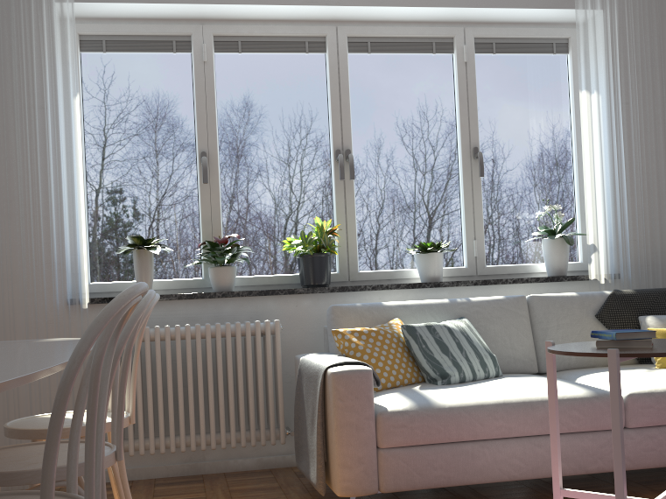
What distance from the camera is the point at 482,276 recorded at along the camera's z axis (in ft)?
15.0

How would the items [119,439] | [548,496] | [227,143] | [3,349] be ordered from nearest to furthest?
1. [119,439]
2. [3,349]
3. [548,496]
4. [227,143]

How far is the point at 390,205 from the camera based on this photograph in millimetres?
4508

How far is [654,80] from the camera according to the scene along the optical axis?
14.8 ft

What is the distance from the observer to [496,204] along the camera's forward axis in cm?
464

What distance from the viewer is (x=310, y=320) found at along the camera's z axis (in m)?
4.11

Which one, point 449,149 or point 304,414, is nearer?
point 304,414

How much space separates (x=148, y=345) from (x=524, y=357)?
1.86 metres

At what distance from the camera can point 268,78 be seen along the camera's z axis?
14.5 feet

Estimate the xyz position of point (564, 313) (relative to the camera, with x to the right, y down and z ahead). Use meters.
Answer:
(1.18, 0.33, 4.00)

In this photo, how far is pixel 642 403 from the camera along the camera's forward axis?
10.5 ft

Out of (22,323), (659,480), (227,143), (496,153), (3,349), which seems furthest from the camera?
(496,153)

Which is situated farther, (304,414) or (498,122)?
(498,122)

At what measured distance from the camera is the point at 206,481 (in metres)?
3.77

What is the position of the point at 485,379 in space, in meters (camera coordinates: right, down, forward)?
(0.70, 0.59, 3.55)

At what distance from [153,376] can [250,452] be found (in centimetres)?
64

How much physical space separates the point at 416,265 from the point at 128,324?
2.86 metres

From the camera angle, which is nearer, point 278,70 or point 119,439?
point 119,439

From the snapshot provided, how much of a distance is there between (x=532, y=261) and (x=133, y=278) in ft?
7.62

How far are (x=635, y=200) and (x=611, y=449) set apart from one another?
1.77 meters

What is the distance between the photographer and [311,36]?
4460mm

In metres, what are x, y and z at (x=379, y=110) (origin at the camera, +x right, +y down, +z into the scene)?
(0.27, -0.80, 4.54)

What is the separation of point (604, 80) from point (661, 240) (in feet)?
3.12
